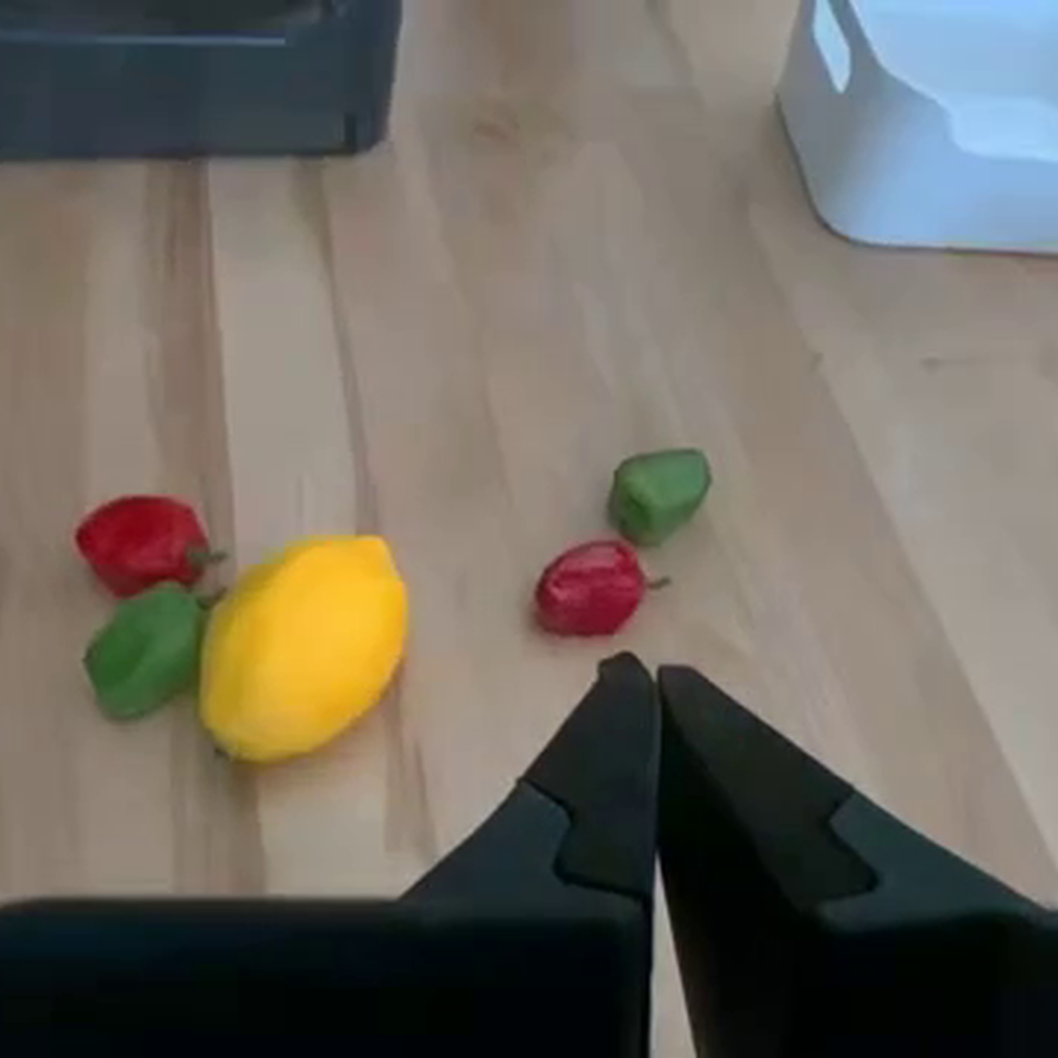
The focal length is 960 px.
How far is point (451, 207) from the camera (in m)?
0.410
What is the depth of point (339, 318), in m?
0.367
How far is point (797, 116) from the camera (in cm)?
45.7
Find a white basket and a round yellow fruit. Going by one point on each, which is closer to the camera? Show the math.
White basket: at (994, 121), depth: about 50.5 cm
Round yellow fruit: at (304, 648), depth: about 24.9 cm
Comparison: 24.9 < 50.5
Closer: round yellow fruit
